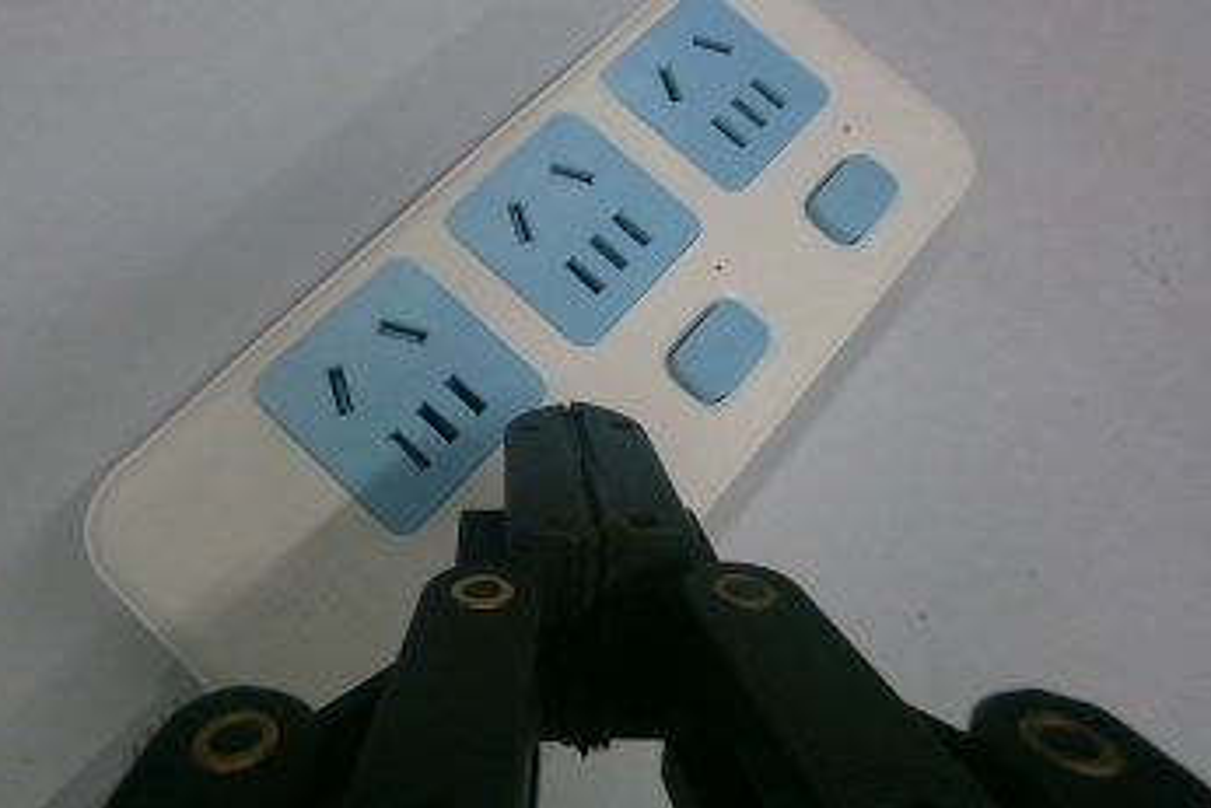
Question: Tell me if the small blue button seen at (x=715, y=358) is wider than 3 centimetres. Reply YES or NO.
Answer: NO

